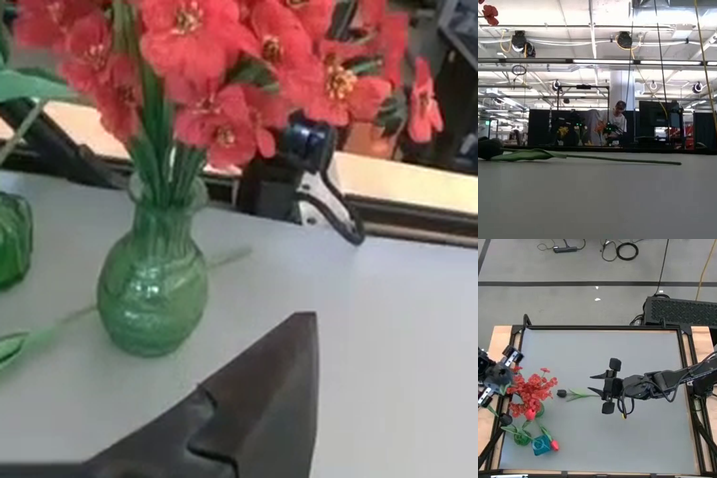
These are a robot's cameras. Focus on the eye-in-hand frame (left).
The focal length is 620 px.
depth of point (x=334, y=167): 66.9 cm
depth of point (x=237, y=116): 26.8 cm
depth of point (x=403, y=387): 47.0 cm
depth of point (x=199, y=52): 21.7 cm
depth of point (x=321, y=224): 59.5 cm
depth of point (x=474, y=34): 231.6 cm
